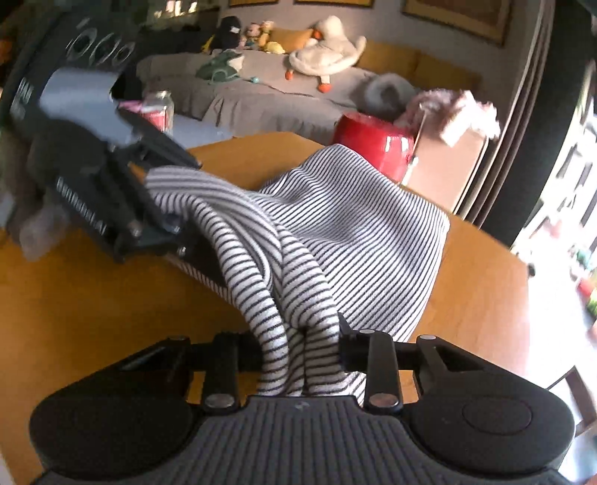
what is distance of the garment near [358, 238] to the camera
In inches, please. No need to be exact. Digits only. 8
what is distance of the sofa near [261, 100] to the camera
In inches, please. No need to be exact. Digits only. 49
what is distance of the surface at [479, 287] to the camera
In inches, please. No need to be exact. Digits only. 11
what is distance of the red container near [377, 146] to the camera
In inches, please. No need to be exact. Digits only. 28
what is distance of the surface at [316, 202] to the camera
In inches, please. No need to be exact. Digits only. 10
